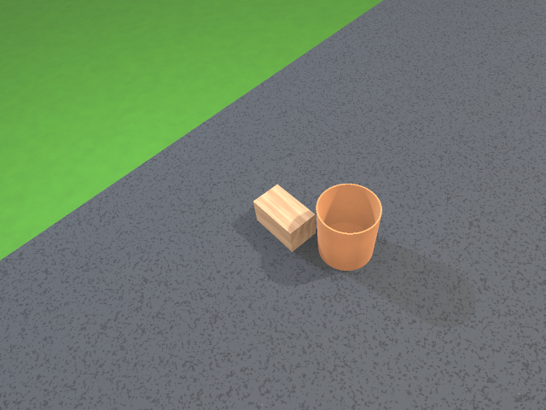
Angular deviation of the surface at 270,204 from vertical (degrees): 90
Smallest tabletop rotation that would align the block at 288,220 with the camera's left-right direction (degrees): 49
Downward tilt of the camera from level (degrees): 51
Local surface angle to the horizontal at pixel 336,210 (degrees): 89
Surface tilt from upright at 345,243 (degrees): 1
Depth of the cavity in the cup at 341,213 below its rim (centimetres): 6.5
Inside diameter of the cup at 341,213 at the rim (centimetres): 6.4
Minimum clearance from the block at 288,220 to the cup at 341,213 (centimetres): 0.7
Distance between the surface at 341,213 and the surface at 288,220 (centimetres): 6.5
